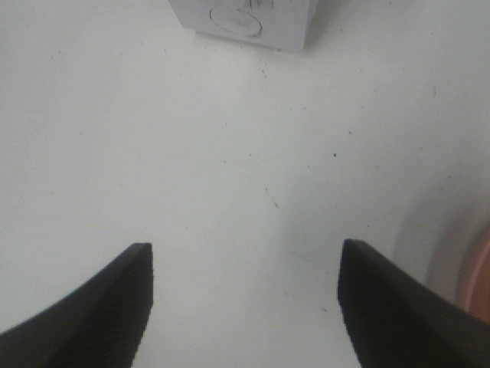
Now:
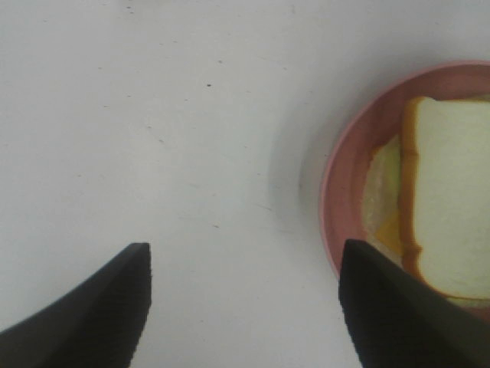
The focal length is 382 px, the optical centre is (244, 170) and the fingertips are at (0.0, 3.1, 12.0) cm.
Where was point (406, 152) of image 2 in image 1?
out of view
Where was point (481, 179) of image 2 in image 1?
out of view
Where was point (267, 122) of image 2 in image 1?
[395, 202]
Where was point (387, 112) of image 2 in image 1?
out of view
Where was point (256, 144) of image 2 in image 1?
[379, 224]
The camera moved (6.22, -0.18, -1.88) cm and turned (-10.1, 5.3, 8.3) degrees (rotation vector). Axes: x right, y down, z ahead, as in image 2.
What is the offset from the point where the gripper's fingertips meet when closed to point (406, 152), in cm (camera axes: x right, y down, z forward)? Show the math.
Match in image 1: out of view, so can't triangulate
Depth ~ 26.0 cm
Right of the camera = (x - centre x) * depth / focal length = (406 - 244) * 26.0 / 382 = 11.0 cm
Down from the camera = (y - centre y) * depth / focal length = (152 - 170) * 26.0 / 382 = -1.2 cm
Offset = (right, down, depth) - fingertips = (11.0, -1.2, 26.0) - (0.0, 3.1, 12.0) = (11.0, -4.3, 14.0) cm
If I closed now, would that point be between the fingertips? no
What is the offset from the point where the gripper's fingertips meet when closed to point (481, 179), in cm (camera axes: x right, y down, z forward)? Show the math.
Match in image 1: out of view, so can't triangulate
Depth ~ 24.5 cm
Right of the camera ~ 15.0 cm
Down from the camera ~ 0.6 cm
Offset = (right, down, depth) - fingertips = (15.0, 0.6, 24.5) - (0.0, 3.1, 12.0) = (15.0, -2.5, 12.5) cm
If I closed now, would that point be between the fingertips? no
